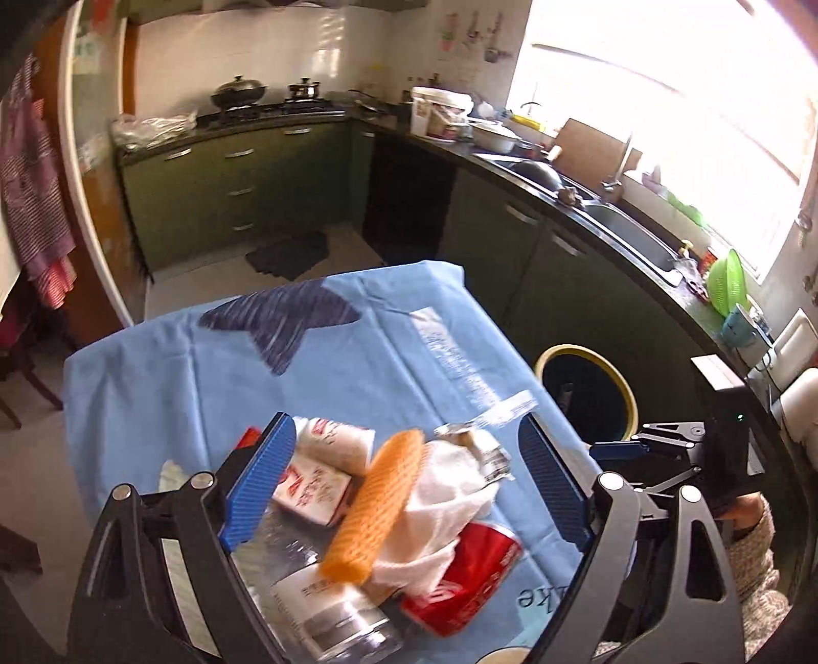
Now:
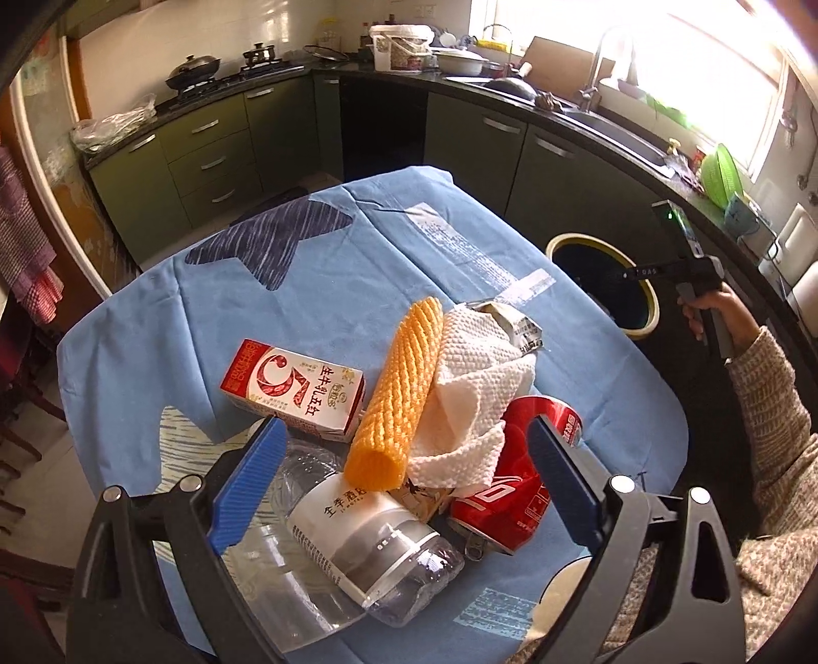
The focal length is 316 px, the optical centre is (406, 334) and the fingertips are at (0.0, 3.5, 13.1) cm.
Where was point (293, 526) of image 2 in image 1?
[275, 593]
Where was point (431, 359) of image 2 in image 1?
[404, 490]
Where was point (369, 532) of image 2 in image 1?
[333, 613]
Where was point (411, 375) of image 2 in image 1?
[384, 505]
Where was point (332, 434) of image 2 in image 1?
[317, 525]
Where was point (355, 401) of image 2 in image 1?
[340, 502]
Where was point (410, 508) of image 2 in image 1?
[370, 594]
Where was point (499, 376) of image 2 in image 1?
[459, 508]
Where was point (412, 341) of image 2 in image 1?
[389, 475]
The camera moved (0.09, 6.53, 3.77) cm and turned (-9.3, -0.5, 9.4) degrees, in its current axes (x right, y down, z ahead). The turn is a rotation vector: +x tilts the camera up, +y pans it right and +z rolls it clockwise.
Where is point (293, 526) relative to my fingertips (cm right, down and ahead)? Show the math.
Match in image 1: (275, 593)
Lens distortion: too large to triangulate
Depth ≈ 15.0 cm
Right of the camera ≈ -6.5 cm
Down from the camera ≈ 11.2 cm
From the fingertips = (right, down, depth) − fingertips = (-6.5, 11.2, 15.0) − (0.0, 3.5, 13.1) = (-6.5, 7.7, 1.9) cm
Between the fingers? no
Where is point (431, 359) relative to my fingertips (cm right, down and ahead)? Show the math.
Match in image 1: (404, 490)
Lens distortion: too large to triangulate
Depth ≈ 19.6 cm
Right of the camera = (x − centre x) × depth / focal length = (431 − 406) × 19.6 / 316 = 1.6 cm
Down from the camera = (y − centre y) × depth / focal length = (359 − 334) × 19.6 / 316 = 1.6 cm
From the fingertips = (right, down, depth) − fingertips = (1.6, 1.6, 19.6) − (0.0, 3.5, 13.1) = (1.6, -1.9, 6.5) cm
Between the fingers? no
